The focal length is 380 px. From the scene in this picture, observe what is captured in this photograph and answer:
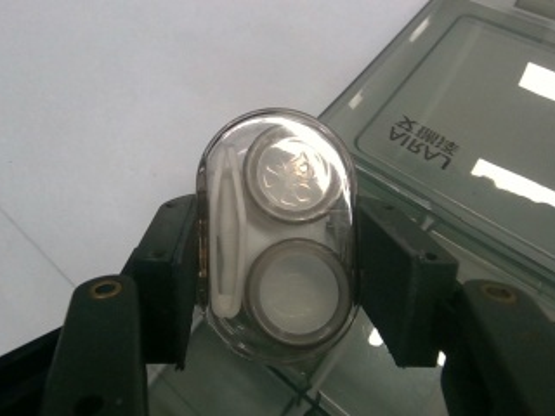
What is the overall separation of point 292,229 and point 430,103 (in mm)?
132

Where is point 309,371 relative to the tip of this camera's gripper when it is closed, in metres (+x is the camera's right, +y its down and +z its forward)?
(0.014, 0.053, 0.026)

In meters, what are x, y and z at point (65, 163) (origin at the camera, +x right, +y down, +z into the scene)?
(-0.106, -0.022, 0.179)

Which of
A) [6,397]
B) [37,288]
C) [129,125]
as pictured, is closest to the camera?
[6,397]

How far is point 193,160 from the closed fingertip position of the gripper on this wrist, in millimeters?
79

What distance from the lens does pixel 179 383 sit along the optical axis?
0.455 ft

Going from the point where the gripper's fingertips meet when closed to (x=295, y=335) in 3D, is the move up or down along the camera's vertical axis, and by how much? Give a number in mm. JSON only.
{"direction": "down", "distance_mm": 19}

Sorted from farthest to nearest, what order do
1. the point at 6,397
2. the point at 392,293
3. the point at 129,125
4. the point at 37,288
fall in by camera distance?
1. the point at 129,125
2. the point at 37,288
3. the point at 392,293
4. the point at 6,397

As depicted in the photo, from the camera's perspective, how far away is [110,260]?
6.26 inches

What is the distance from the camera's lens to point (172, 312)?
0.220ft

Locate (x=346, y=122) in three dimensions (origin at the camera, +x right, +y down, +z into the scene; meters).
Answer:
(0.031, -0.040, 0.178)

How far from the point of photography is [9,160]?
18.1 cm

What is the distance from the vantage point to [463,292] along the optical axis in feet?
0.224

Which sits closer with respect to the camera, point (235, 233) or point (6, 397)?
point (6, 397)

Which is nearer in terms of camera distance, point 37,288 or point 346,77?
point 37,288

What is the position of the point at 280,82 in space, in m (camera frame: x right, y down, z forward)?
(0.001, -0.063, 0.190)

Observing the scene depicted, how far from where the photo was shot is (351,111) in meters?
0.180

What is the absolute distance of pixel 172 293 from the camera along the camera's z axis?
2.60 inches

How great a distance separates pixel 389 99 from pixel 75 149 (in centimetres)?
15.6

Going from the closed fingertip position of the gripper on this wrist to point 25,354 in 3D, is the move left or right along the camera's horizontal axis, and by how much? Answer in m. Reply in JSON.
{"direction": "left", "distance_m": 0.039}

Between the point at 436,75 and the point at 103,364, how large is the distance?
0.620ft

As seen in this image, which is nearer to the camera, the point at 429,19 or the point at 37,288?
the point at 37,288

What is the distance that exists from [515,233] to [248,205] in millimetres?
126

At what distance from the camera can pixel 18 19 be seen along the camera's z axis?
219 mm

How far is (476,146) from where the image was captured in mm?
171

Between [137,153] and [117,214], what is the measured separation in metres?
0.032

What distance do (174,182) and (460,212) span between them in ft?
0.403
